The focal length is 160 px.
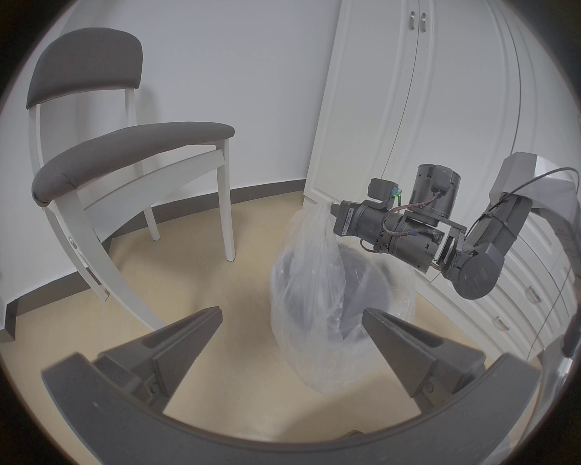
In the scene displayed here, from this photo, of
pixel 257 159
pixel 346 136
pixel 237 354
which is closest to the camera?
pixel 237 354

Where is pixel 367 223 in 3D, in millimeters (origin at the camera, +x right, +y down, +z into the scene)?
(111, -14, 212)

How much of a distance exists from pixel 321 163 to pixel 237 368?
0.882 metres

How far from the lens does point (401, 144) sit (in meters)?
0.449

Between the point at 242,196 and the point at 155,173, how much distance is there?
2.527 feet

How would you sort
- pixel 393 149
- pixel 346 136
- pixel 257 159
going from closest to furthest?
1. pixel 393 149
2. pixel 346 136
3. pixel 257 159

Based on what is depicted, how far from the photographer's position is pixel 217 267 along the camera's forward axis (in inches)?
20.64

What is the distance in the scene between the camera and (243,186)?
34.24 inches

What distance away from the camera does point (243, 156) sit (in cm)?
76.4

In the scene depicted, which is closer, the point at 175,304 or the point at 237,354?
the point at 237,354

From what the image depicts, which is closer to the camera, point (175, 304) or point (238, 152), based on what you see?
point (175, 304)

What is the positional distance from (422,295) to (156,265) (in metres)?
1.103

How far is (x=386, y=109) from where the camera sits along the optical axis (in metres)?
0.435

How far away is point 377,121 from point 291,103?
50.5 centimetres

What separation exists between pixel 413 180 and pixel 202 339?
2.233ft

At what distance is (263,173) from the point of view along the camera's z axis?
35.62 inches

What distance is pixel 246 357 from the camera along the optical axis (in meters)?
0.319

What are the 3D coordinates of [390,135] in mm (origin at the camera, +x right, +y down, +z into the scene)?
(377, -369, 467)

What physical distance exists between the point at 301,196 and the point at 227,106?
74.0 cm

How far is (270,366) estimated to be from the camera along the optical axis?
1.023ft

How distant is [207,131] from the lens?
21.7 cm

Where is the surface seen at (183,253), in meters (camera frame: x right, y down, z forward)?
(-0.419, 0.080, 0.538)

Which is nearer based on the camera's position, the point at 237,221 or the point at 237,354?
the point at 237,354
